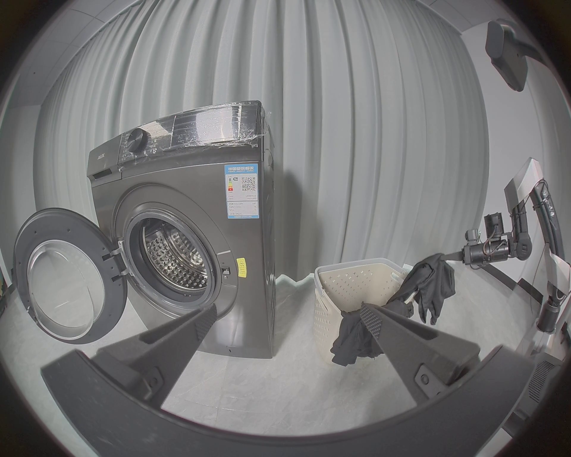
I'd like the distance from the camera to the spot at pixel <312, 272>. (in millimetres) about 1078 millimetres
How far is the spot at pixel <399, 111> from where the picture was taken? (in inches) about 26.4 inches
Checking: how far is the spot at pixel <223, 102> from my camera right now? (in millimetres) about 650 millimetres
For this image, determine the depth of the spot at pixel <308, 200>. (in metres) about 0.860 metres
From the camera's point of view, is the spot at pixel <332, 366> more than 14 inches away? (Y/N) Y
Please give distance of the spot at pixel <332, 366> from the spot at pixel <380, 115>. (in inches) about 51.2 inches
